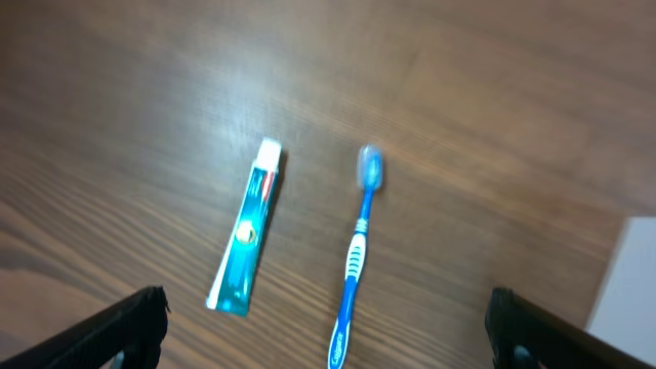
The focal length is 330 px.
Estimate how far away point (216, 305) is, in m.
0.270
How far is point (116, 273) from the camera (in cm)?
28.0
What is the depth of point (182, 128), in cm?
28.8
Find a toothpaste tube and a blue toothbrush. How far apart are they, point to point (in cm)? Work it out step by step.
Toothpaste tube: at (229, 297), depth: about 26.9 cm
Blue toothbrush: at (370, 158), depth: about 26.7 cm
Gap in the image plane: about 16.1 cm
Depth gap = 26.9 - 26.7 = 0.2 cm
Distance = sqrt(gap in the image plane^2 + depth gap^2) = sqrt(16.1^2 + 0.2^2) = 16.1 cm
